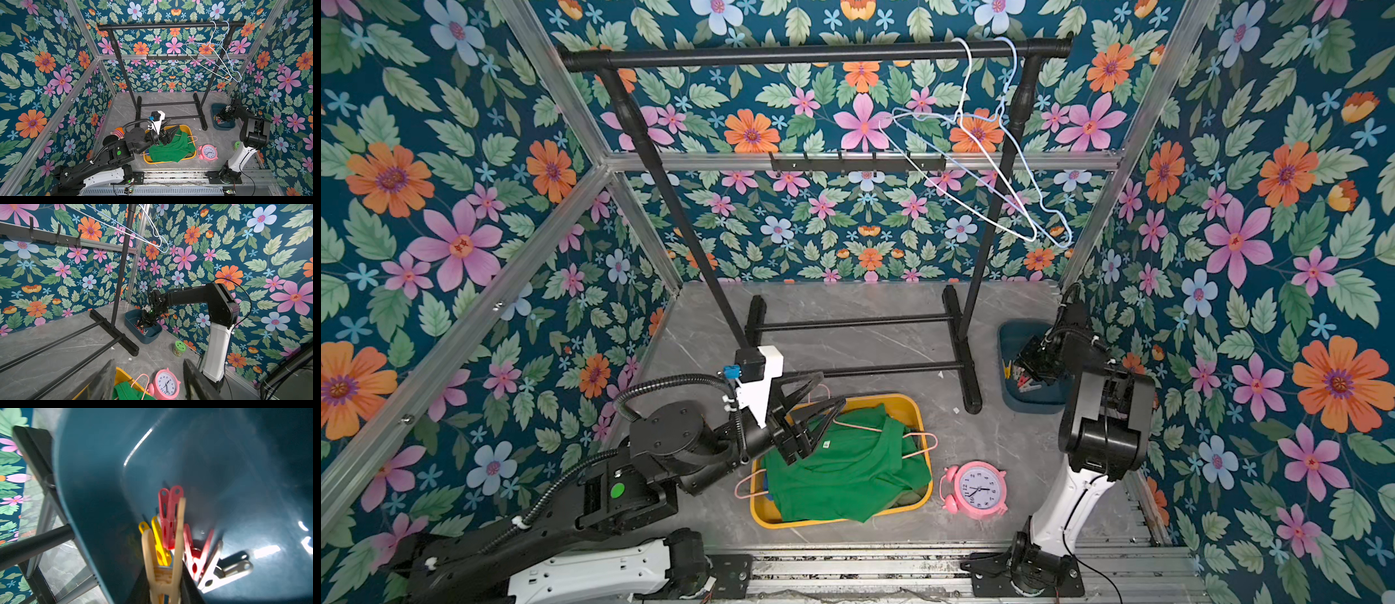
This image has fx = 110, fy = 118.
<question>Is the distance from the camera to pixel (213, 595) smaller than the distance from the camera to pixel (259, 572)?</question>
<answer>nope</answer>
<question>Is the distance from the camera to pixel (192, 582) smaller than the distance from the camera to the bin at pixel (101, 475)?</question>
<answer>yep</answer>
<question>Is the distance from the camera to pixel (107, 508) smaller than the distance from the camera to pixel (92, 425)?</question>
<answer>nope</answer>
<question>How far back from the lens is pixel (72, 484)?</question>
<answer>Estimated at 4.1 inches.</answer>
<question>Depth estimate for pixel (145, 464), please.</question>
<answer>Its depth is about 4.8 inches.</answer>
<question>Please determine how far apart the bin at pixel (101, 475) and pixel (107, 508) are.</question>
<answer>Around 1.4 inches, point to point.</answer>
